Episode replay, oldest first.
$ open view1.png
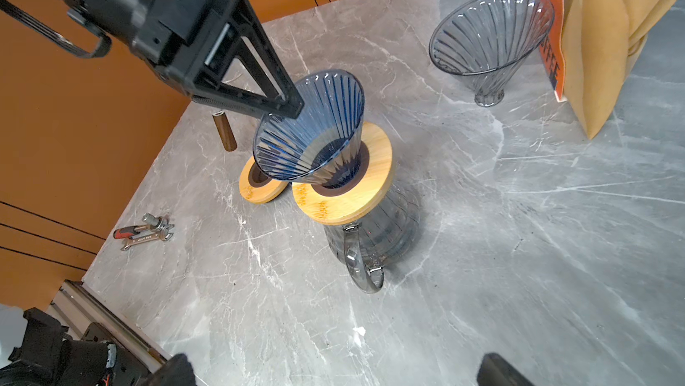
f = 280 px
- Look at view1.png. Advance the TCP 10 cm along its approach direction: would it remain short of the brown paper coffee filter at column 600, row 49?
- Yes
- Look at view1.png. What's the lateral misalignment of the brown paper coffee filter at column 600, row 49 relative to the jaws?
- Right by 23 cm
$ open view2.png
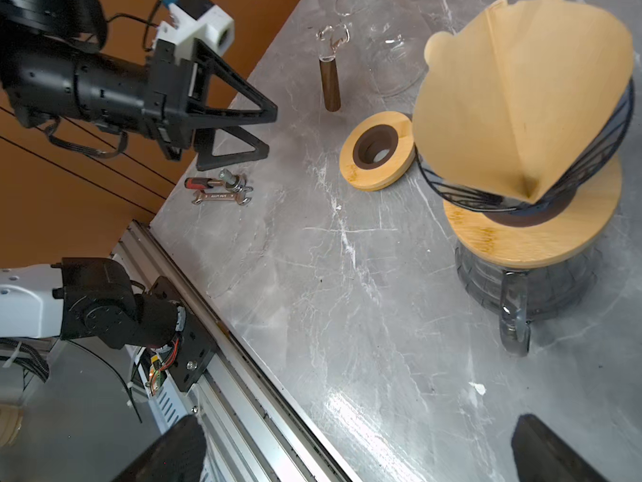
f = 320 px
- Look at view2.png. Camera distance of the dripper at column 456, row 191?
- 14 cm
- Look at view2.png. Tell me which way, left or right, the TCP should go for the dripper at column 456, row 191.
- Right
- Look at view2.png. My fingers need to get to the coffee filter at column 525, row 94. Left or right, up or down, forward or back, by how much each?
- Right by 9 cm, up by 8 cm and forward by 13 cm
